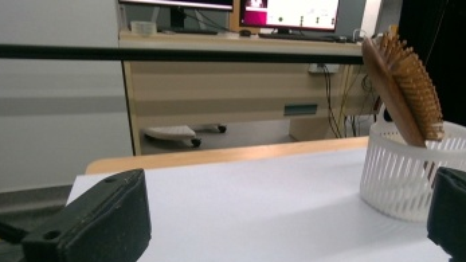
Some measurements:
What is the true length of the wooden paddle hairbrush, not its size in pixels? -> about 4 in
How far from the camera would you say the basket is? -> about 12 in
